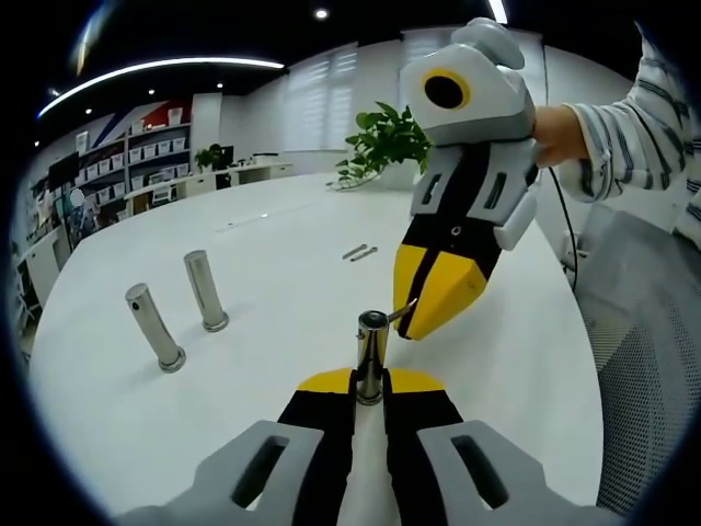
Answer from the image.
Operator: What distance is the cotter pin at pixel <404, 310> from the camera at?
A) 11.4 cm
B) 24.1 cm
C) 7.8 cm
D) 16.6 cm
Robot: A)
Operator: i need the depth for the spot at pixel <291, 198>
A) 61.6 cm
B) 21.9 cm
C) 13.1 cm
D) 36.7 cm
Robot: A)
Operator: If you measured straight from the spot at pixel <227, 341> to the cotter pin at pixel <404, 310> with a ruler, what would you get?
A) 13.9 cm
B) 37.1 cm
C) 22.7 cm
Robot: A)
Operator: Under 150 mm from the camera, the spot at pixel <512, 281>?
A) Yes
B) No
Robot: B)
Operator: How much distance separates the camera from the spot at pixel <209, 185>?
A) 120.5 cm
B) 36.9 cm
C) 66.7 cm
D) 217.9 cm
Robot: D)
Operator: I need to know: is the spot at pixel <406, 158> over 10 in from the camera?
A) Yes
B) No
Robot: A)
